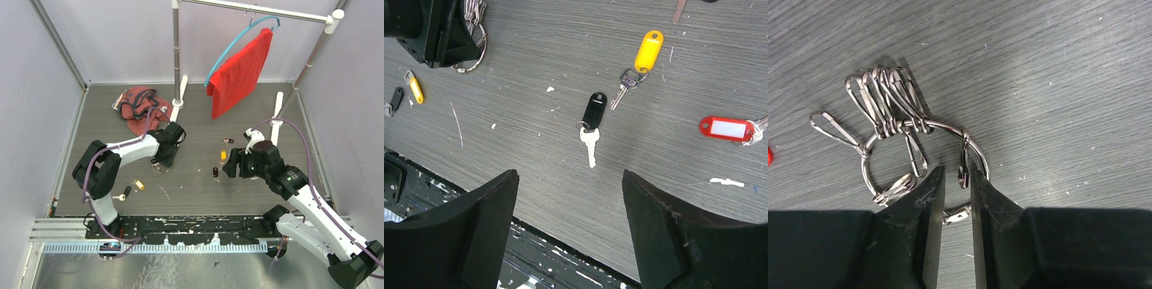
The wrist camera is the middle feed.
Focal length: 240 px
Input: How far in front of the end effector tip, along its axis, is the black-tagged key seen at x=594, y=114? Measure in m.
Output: Roughly 0.136 meters
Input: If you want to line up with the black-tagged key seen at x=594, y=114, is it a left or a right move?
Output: Right
